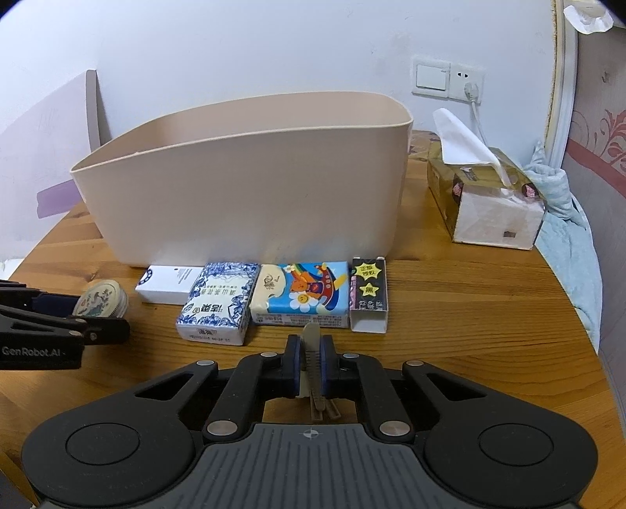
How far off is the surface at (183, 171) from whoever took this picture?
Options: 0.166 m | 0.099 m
0.166 m
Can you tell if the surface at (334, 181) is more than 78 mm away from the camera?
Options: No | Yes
Yes
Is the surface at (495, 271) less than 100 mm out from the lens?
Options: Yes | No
No
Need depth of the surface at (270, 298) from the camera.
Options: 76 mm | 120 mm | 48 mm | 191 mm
191 mm
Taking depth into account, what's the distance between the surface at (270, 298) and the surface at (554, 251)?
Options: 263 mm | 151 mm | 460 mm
460 mm
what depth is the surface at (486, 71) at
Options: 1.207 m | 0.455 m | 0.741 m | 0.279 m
0.455 m
